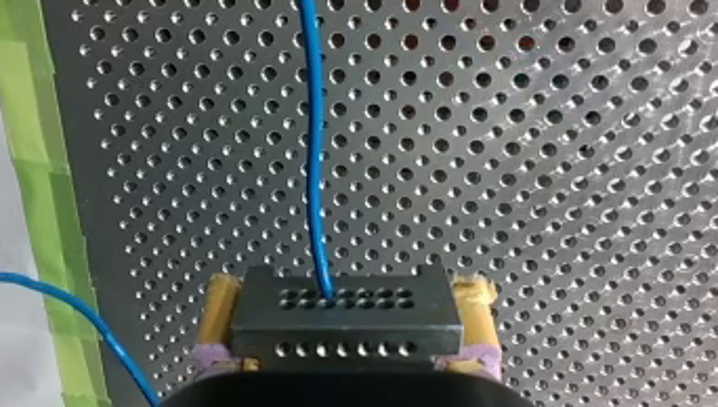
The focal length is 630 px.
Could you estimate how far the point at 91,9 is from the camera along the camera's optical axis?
14.01 inches

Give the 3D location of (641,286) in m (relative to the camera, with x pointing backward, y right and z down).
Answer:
(-0.400, 0.175, 0.052)

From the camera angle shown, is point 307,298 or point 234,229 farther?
point 234,229

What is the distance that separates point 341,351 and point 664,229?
1.061 feet

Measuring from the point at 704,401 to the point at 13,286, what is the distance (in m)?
0.50

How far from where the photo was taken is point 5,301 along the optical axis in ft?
1.59

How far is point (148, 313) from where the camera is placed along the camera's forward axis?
467 mm

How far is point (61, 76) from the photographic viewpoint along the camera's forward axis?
0.38m

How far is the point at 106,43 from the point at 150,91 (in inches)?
1.41

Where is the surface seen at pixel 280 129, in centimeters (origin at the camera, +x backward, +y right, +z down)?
(-37.8, -4.7, -4.5)

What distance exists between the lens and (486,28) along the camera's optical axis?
0.33m

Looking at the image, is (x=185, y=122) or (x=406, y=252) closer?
(x=185, y=122)

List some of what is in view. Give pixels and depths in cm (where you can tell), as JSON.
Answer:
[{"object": "blue cable", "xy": [315, 126]}, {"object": "dark connector block", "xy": [345, 317], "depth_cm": 11.3}]

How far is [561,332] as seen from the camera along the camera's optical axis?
1.394 ft

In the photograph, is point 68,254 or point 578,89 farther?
point 68,254

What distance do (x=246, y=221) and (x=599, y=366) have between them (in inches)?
10.13

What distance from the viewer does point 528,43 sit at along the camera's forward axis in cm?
33.8

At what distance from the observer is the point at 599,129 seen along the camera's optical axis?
1.161 feet
